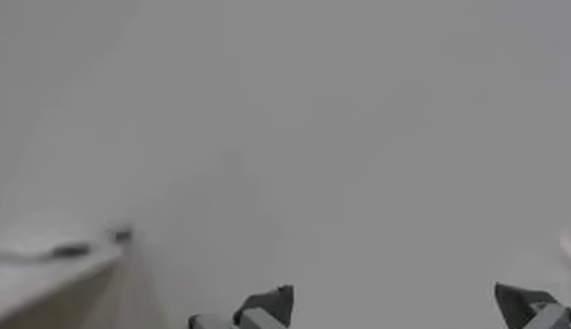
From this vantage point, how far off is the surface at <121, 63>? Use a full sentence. The camera is separated from the surface at <121, 63> by 62.8 centimetres.
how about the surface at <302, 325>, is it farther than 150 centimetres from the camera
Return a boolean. False
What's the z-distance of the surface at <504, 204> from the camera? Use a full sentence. The surface at <504, 204> is at a depth of 55.4 centimetres.
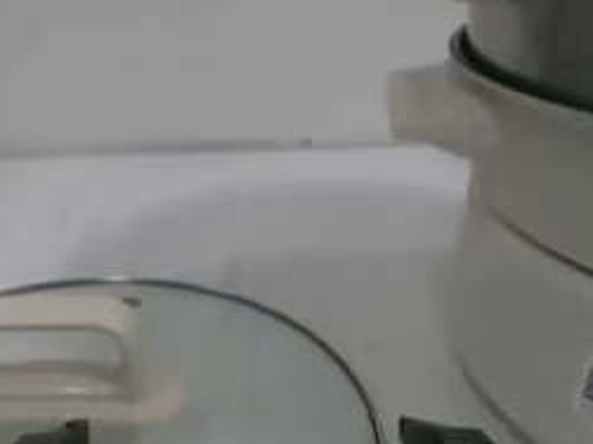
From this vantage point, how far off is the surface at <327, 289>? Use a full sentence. The camera is separated from the surface at <327, 289> by 45.8 centimetres.
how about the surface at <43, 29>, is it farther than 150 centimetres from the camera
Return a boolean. False
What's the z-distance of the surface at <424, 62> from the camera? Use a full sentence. The surface at <424, 62> is at a depth of 66.0 centimetres.
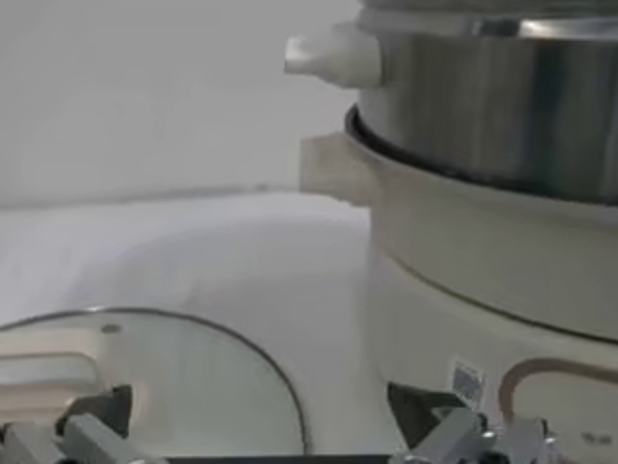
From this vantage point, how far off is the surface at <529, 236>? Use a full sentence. The camera is separated from the surface at <529, 236> by 25.5 centimetres.
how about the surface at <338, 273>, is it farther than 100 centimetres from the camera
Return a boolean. False
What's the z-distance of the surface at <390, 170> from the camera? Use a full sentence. The surface at <390, 170> is at a depth of 30.0 centimetres.
